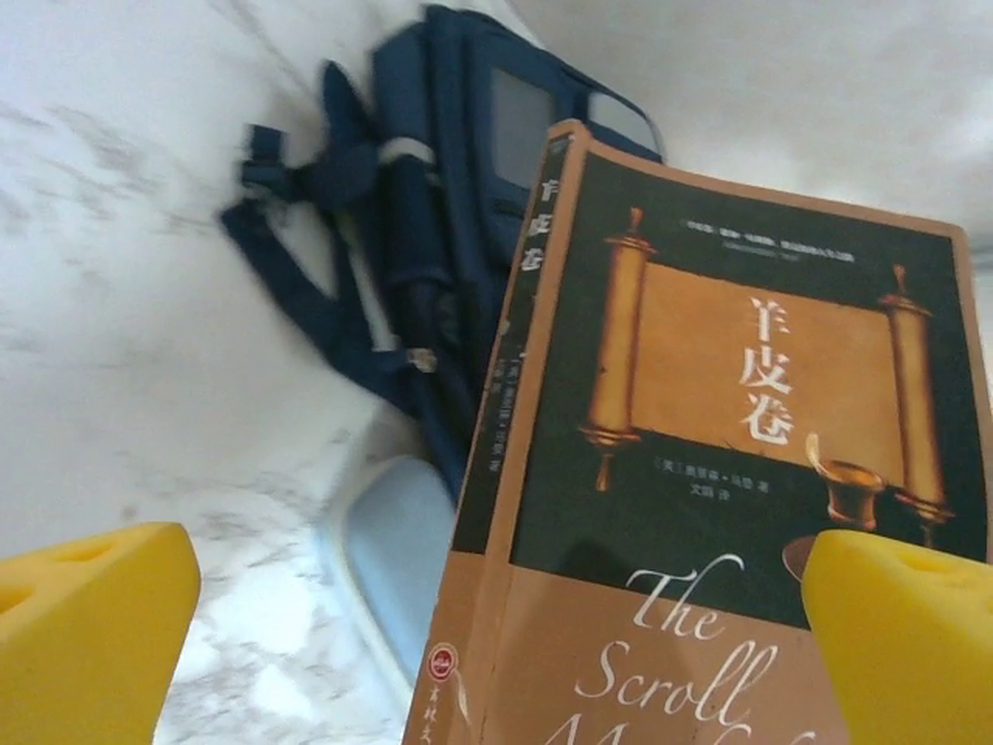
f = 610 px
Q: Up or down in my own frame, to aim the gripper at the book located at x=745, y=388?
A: down
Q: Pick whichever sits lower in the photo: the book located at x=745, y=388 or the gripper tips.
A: the gripper tips
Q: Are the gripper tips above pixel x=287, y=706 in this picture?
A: yes
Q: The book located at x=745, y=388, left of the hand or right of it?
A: right
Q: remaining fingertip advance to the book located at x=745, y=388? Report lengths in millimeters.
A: roughly 87 mm
